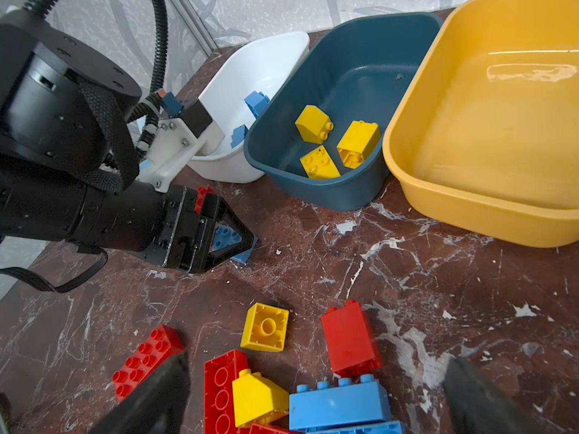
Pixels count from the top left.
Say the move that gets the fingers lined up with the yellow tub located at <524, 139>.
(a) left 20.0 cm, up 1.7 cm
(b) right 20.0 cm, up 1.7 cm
(b)
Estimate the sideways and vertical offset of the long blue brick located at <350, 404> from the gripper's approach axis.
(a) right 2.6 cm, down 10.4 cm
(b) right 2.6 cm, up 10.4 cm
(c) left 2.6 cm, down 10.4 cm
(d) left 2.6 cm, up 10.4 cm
(a)
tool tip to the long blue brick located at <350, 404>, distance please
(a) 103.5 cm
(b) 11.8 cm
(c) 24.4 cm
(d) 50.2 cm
(b)
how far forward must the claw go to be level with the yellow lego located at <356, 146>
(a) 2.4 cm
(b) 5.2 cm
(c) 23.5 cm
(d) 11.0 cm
(c)
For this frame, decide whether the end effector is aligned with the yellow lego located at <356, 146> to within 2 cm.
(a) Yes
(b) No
(b)
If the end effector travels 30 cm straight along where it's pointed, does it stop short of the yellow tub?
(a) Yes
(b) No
(b)
